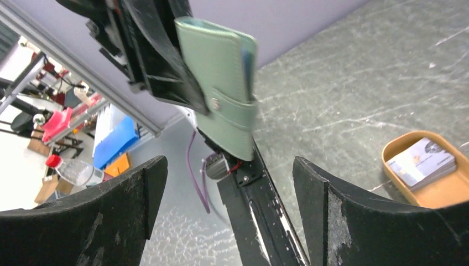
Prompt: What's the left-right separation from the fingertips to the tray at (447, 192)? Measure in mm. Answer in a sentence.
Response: Relative to the jaws, the side-to-side position of the tray at (447, 192) is 346 mm to the right.

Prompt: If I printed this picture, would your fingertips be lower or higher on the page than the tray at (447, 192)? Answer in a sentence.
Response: The fingertips are higher in the picture.

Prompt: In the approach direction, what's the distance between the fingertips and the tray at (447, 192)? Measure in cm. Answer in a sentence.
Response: Depth-wise, along the approach, the tray at (447, 192) lies in front of the fingers by 9.4 cm.

